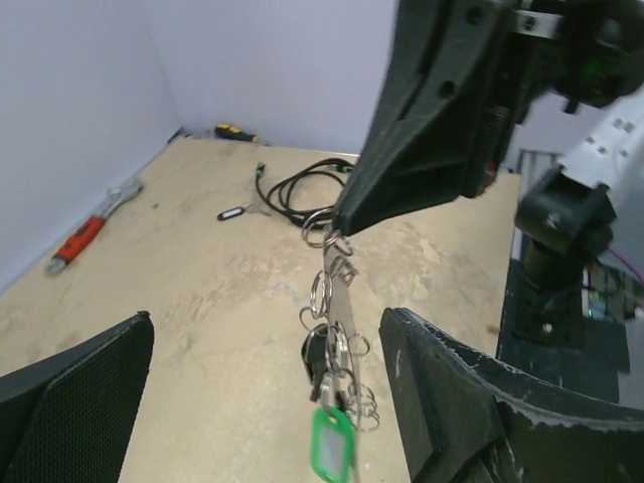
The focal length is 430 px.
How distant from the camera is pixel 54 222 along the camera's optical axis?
29.51 inches

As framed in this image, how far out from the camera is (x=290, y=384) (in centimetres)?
48.5

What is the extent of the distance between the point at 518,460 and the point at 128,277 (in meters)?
0.662

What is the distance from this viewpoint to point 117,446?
0.366ft

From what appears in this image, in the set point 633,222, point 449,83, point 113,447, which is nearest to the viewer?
point 113,447

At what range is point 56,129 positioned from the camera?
72.3 cm

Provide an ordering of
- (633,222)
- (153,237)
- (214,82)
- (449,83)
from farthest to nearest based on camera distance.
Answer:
1. (214,82)
2. (153,237)
3. (633,222)
4. (449,83)

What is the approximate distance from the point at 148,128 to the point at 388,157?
2.779 feet

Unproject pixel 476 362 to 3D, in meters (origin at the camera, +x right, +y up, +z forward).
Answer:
(0.037, -0.029, 0.105)

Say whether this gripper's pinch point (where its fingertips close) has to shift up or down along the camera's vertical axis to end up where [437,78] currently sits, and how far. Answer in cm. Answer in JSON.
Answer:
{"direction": "up", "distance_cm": 10.1}

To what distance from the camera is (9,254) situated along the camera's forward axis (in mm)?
682

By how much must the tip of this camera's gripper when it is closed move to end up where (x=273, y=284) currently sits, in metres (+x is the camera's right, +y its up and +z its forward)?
(-0.052, -0.034, 0.455)

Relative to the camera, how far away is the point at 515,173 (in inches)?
29.75

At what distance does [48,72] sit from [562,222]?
2.571ft

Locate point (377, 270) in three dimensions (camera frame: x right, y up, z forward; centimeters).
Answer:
(7.6, -4.0, 60.3)

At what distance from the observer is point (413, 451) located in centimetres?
11.7

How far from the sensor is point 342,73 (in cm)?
78.4

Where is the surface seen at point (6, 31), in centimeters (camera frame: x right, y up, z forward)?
(-47.6, 31.7, 62.0)

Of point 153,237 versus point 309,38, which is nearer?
point 153,237

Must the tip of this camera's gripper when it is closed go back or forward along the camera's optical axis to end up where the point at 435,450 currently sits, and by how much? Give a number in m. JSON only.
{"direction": "back", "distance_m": 0.047}

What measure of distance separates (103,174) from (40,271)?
0.240 metres

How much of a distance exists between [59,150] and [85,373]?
78.7 centimetres

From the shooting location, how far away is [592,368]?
46.1cm

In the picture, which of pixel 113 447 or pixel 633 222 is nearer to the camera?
pixel 113 447

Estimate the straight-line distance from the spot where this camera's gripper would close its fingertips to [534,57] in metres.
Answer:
0.176

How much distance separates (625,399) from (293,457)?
32.9cm

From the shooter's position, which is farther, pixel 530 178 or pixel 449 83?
pixel 530 178
